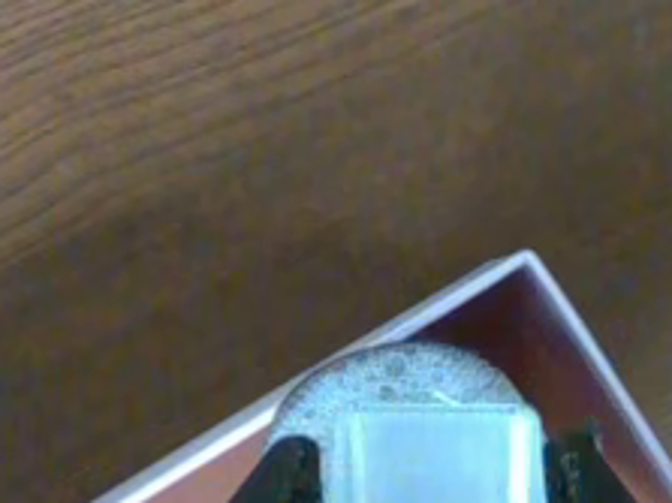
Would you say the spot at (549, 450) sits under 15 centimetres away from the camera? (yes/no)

Yes.

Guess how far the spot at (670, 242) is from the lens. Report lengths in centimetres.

23.9 centimetres, roughly.

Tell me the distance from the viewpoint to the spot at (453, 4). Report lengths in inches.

9.8 inches, roughly.

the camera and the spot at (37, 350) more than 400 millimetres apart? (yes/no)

No.

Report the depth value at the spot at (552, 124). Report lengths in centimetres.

The camera is 24.4 centimetres from the spot at (552, 124).

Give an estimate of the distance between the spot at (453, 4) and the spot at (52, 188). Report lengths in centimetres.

~11.2 centimetres

